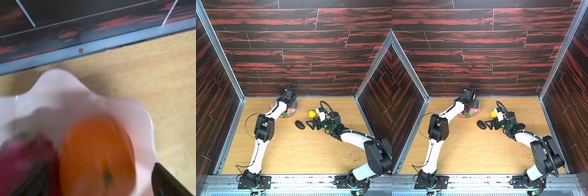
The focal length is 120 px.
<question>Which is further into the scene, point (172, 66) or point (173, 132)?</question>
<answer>Point (172, 66).</answer>
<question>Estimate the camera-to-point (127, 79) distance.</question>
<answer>Approximately 200 mm.</answer>
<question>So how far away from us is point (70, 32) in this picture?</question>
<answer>Approximately 191 mm.</answer>
